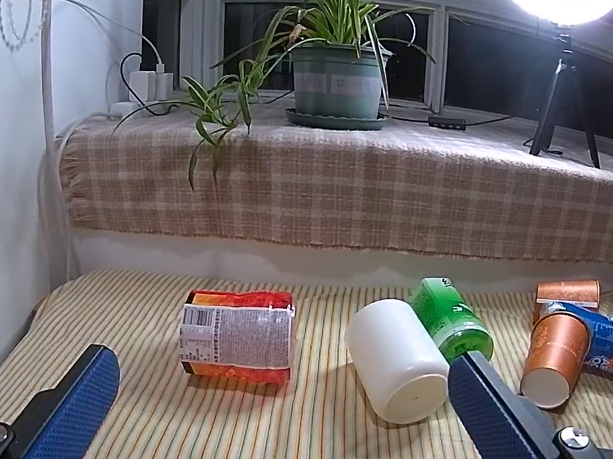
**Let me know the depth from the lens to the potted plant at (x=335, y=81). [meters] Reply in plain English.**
The potted plant at (x=335, y=81) sits 0.511 meters from the camera.

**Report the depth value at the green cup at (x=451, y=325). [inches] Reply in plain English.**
The green cup at (x=451, y=325) lies at roughly 13.6 inches from the camera.

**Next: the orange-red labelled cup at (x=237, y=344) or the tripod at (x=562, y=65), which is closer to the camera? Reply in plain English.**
Weighing the orange-red labelled cup at (x=237, y=344) against the tripod at (x=562, y=65) for camera distance, the nearer is the orange-red labelled cup.

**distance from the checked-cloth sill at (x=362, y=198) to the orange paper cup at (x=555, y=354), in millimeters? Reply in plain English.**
The direct distance between the checked-cloth sill at (x=362, y=198) and the orange paper cup at (x=555, y=354) works out to 282 millimeters.

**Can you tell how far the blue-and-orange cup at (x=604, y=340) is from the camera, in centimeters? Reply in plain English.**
The camera sees the blue-and-orange cup at (x=604, y=340) at a depth of 32.0 centimeters.

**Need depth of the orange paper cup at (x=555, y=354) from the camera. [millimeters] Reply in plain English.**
The camera sees the orange paper cup at (x=555, y=354) at a depth of 315 millimeters.

